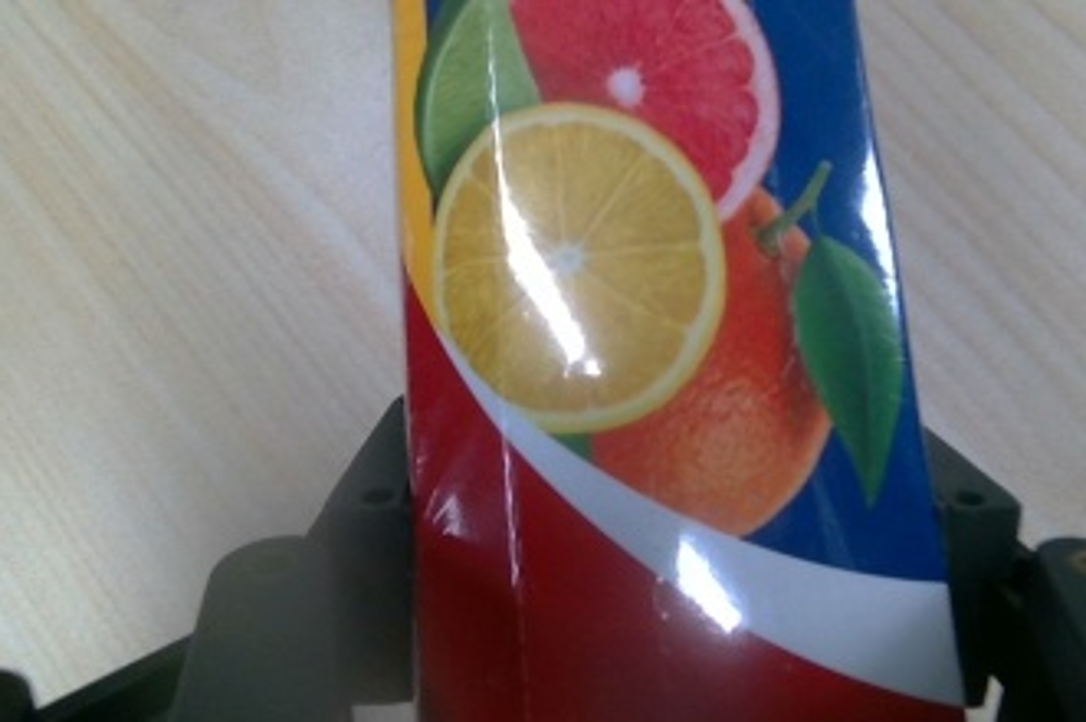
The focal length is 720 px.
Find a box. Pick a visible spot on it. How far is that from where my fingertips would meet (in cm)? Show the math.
Where the fingertips would meet: at (629, 434), depth ≈ 11.2 cm
Box: at (687, 602), depth ≈ 6.9 cm
Ahead = object depth - fingertip depth = 6.9 - 11.2 = -4.3 cm
Right of the fingertips ≈ 0.2 cm
Down from the fingertips ≈ 1.4 cm
Distance = √(ahead² + right² + down²) = √((-4.3)² + 0.2² + 1.4²) = 4.5 cm
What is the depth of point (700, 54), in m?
0.077
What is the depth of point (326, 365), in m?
0.124
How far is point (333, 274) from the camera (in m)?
0.127
